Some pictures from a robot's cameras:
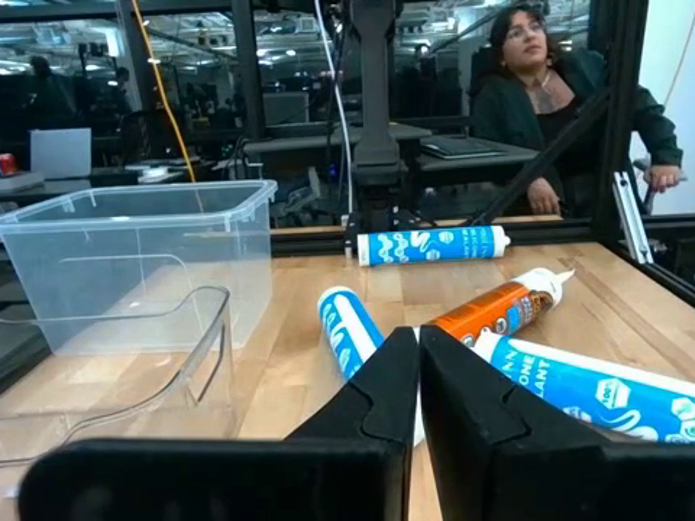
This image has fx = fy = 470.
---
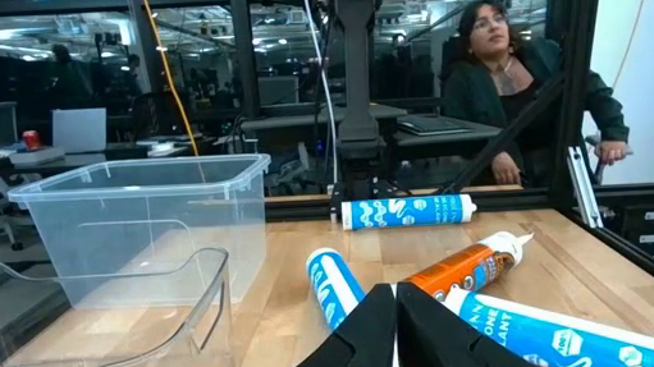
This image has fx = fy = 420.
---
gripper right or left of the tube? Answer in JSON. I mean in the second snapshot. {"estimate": "left"}
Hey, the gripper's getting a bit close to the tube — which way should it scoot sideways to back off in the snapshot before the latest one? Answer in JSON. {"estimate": "left"}
